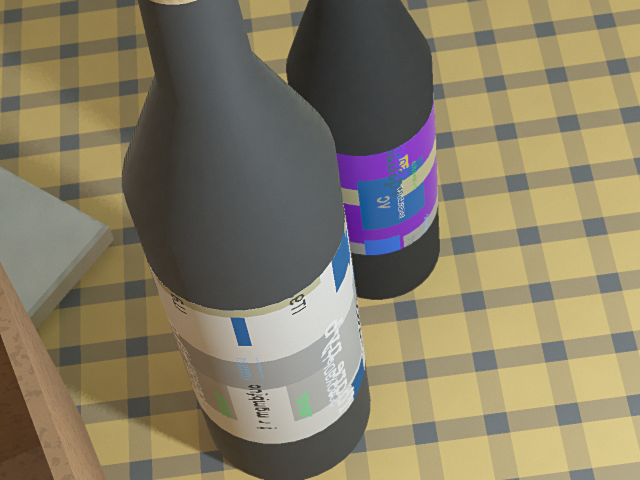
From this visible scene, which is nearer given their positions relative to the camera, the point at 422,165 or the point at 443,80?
the point at 422,165

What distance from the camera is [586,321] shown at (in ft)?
2.165

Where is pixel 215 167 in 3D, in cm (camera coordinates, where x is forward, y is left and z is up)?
(45.6, 3.4, 2.3)

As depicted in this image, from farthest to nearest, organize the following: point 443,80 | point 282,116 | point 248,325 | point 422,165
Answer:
point 443,80 → point 422,165 → point 248,325 → point 282,116

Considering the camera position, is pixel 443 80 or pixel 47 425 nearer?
pixel 47 425

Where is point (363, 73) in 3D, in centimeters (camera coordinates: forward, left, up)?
(54.9, -1.7, 6.5)

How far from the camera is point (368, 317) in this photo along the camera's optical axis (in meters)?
0.672

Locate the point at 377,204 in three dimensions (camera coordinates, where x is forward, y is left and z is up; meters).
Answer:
(0.611, -0.025, 0.015)

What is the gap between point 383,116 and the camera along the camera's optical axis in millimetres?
562

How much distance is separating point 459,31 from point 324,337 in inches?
10.94

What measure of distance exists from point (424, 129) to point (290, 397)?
12.5 cm

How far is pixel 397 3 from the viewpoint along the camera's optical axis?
54.8 cm

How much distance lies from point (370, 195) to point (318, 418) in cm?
9.7

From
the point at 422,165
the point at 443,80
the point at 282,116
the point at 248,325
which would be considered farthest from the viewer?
the point at 443,80

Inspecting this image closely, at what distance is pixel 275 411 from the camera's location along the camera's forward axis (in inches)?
22.51

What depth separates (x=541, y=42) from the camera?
75.5cm

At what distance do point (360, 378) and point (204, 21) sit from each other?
0.757ft

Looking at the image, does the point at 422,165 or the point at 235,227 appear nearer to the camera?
the point at 235,227

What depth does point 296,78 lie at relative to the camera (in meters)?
0.568

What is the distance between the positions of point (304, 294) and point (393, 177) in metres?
0.105

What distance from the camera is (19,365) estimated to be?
478 millimetres

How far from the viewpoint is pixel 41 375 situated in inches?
19.79

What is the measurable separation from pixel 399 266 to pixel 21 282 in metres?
0.183
